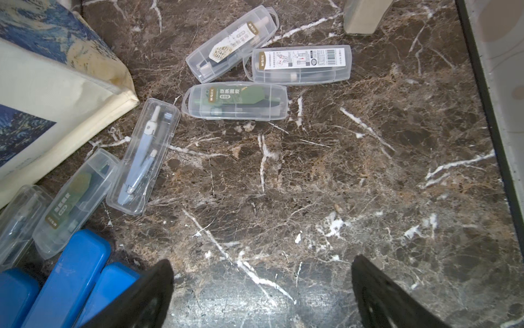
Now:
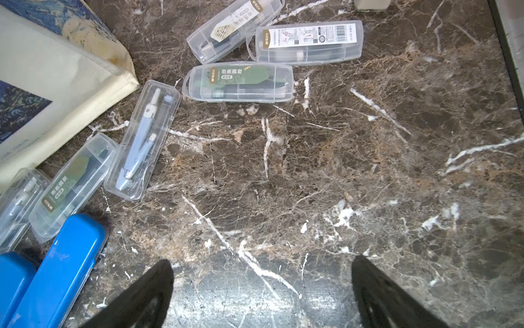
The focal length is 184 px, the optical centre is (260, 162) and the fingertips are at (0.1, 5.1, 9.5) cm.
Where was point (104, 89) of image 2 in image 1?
[105, 106]
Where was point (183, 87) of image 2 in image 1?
[182, 104]
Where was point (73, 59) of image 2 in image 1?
[77, 84]
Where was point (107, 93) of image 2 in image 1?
[107, 111]
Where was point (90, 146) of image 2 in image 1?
[92, 162]
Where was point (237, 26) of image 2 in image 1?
[234, 48]
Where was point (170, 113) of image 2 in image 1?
[170, 130]
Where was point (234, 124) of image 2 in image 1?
[232, 140]
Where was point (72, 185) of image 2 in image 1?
[75, 201]
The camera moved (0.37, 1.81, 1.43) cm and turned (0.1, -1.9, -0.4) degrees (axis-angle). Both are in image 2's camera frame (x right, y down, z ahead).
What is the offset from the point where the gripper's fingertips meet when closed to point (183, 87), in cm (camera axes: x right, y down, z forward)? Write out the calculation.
In image 1: (182, 104)
Lens distortion: small
With the camera's turn undone = (182, 104) rotated by (-0.1, 1.9, 0.4) degrees = (190, 105)
Disparity in y = 105 - 87 = 18 px
Pixels from centre = 105 - 162 = -57 px
Depth = (focal length * move down - pixels from centre * move ahead) / disparity = (184 * 1.81 - (-57) * 1.43) / 18 = (333.04 - (-81.51)) / 18 = 414.55 / 18 = 23.0 cm
Right of the camera: about -9.8 cm
Down from the camera: about -8.8 cm
Offset = (right, down, depth) - fingertips = (-9.8, -8.8, 23.0) - (0.1, 5.1, 9.5) = (-9.9, -13.9, 13.5) cm
Would the fingertips close on that exact spot? no
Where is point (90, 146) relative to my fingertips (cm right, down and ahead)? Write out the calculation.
In image 1: (92, 162)
Lens distortion: small
With the camera's turn undone = (92, 162) rotated by (-0.1, 1.9, 0.4) degrees = (103, 161)
Disparity in y = 161 - 146 = 15 px
Pixels from centre = 161 - 162 = -1 px
Depth = (focal length * move down - pixels from centre * move ahead) / disparity = (184 * 1.81 - (-1) * 1.43) / 15 = (333.04 - (-1.43)) / 15 = 334.47 / 15 = 22.3 cm
Right of the camera: about -20.8 cm
Down from the camera: about -1.8 cm
Offset = (right, down, depth) - fingertips = (-20.8, -1.8, 22.3) - (0.1, 5.1, 9.5) = (-20.9, -6.9, 12.8) cm
Would the fingertips close on that exact spot? no
